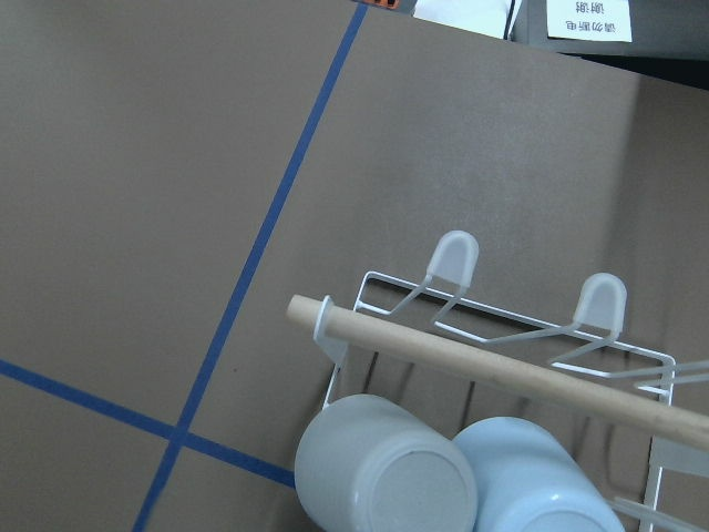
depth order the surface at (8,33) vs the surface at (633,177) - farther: The surface at (8,33).
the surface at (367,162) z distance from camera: 42.6 cm.
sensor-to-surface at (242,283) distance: 40.2 cm.
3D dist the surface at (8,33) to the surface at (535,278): 52.4 cm.
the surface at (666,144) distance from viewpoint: 41.9 cm.
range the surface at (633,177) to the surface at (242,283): 32.4 cm.
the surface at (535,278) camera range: 39.3 cm.
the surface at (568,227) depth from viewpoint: 40.3 cm.
